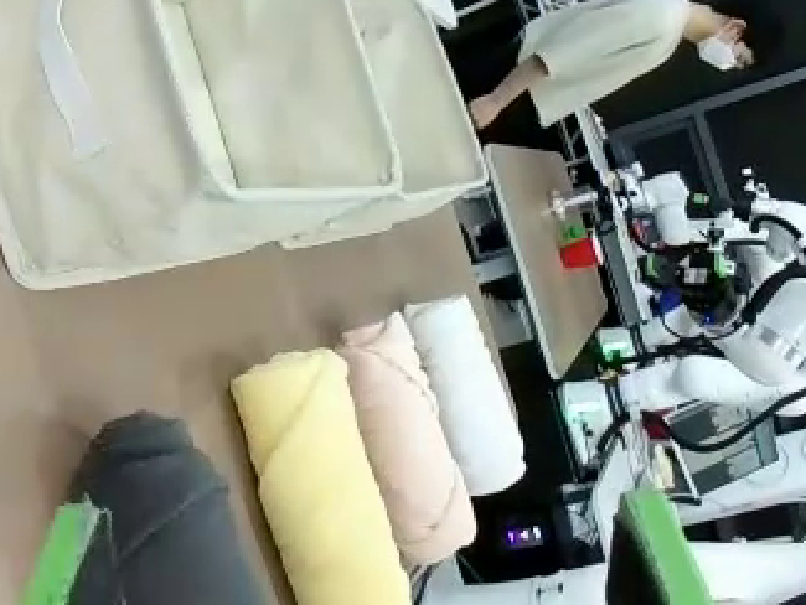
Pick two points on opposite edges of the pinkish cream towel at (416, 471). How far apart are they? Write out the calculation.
Physical size ≈ 20.7 cm
Endpoints: (370, 327), (444, 555)
Size in pixels = √((444 - 370)² + (555 - 327)²) = 240 px
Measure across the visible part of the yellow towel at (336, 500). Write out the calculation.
Physical size ≈ 7.8 cm
Endpoints: (269, 520), (379, 489)
Size in pixels = √((379 - 269)² + (520 - 489)²) = 114 px
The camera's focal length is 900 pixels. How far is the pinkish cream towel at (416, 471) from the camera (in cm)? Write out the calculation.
Depth = focal length · physical size / size in pixels = 900 · 20.7 / 240 = 77.6 cm
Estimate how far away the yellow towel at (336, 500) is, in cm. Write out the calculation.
Depth = focal length · physical size / size in pixels = 900 · 7.8 / 114 = 61.6 cm
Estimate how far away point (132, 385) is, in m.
0.519
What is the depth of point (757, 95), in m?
4.082
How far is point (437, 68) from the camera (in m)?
0.931
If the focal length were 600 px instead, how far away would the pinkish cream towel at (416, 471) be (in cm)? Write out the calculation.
Depth = focal length · physical size / size in pixels = 600 · 20.7 / 240 = 51.8 cm
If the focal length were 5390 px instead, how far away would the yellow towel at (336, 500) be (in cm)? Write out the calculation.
Depth = focal length · physical size / size in pixels = 5390 · 7.8 / 114 = 368.8 cm
